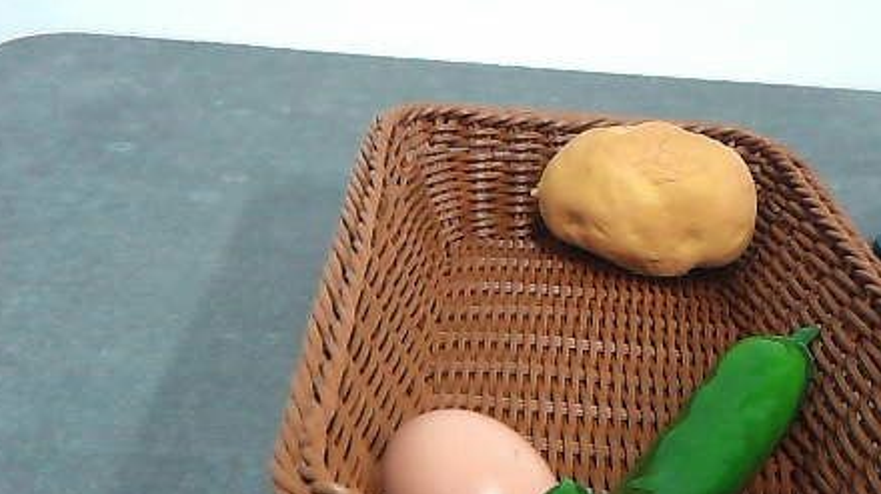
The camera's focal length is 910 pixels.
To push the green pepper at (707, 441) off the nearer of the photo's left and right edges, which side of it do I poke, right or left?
left

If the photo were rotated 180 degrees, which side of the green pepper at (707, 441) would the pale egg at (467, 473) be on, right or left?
right

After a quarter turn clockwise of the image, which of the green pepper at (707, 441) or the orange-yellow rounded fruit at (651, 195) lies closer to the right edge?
the orange-yellow rounded fruit

